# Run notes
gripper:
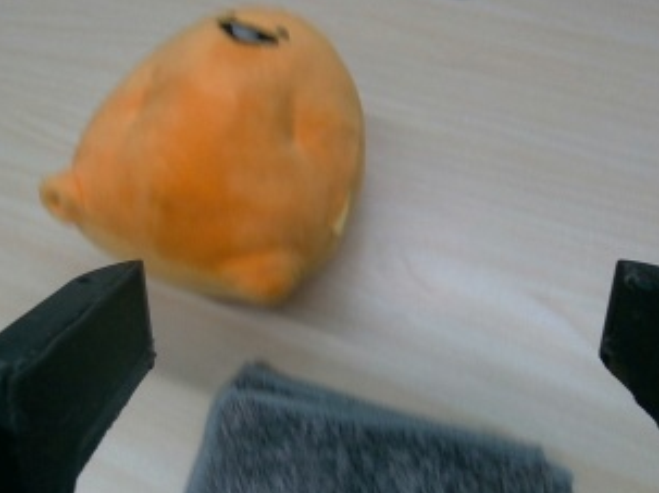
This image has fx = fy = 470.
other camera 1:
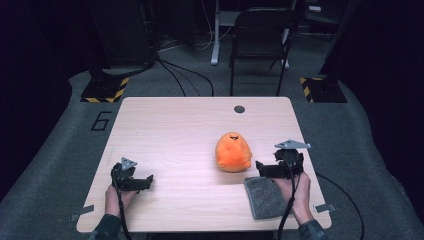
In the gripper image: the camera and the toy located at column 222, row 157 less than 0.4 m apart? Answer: Yes.
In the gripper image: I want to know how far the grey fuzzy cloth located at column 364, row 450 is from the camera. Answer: Approx. 0.192 m.
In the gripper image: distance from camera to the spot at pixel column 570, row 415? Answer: Approx. 0.211 m.
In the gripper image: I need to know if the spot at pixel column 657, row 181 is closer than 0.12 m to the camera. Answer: No.
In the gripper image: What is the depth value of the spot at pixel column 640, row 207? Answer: Approx. 0.265 m.
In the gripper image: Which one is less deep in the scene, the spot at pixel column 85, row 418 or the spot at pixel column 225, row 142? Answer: The spot at pixel column 85, row 418.
